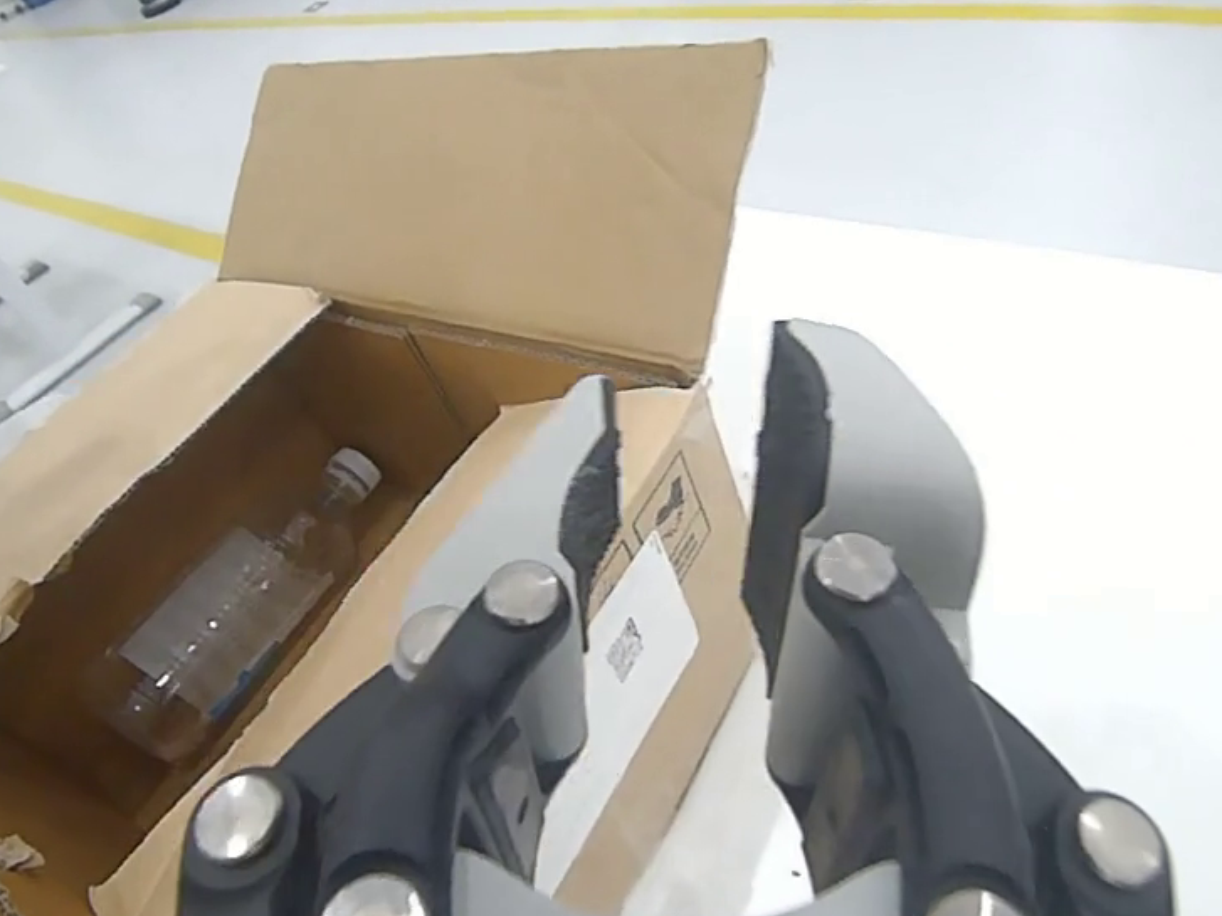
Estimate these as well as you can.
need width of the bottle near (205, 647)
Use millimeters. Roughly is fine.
61 millimeters
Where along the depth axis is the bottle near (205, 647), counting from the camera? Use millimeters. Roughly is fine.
401 millimeters
